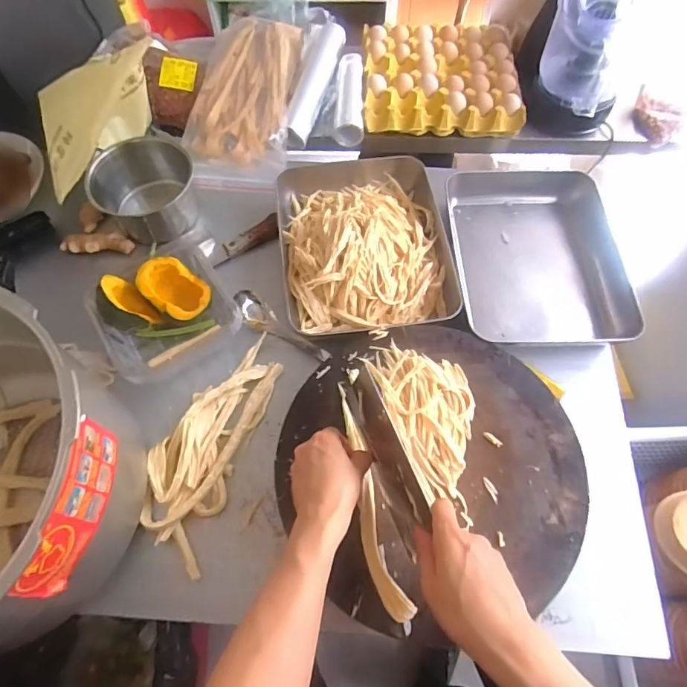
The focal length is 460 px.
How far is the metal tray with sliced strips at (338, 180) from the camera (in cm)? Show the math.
Edges: (280, 245), (450, 245)
Real size: about 24.9 cm
Size in the image = 450 - 280 = 170 px
Depth = focal length * real size / size in the image = 460 * 24.9 / 170 = 67.4 cm
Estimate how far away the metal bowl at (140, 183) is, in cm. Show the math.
Edges: (85, 190), (192, 190)
Real size: about 16.5 cm
Size in the image = 192 - 85 = 107 px
Depth = focal length * real size / size in the image = 460 * 16.5 / 107 = 70.9 cm
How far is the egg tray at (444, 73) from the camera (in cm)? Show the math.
Edges: (365, 80), (518, 80)
Real size: about 30.1 cm
Size in the image = 518 - 365 = 153 px
Depth = focal length * real size / size in the image = 460 * 30.1 / 153 = 90.5 cm
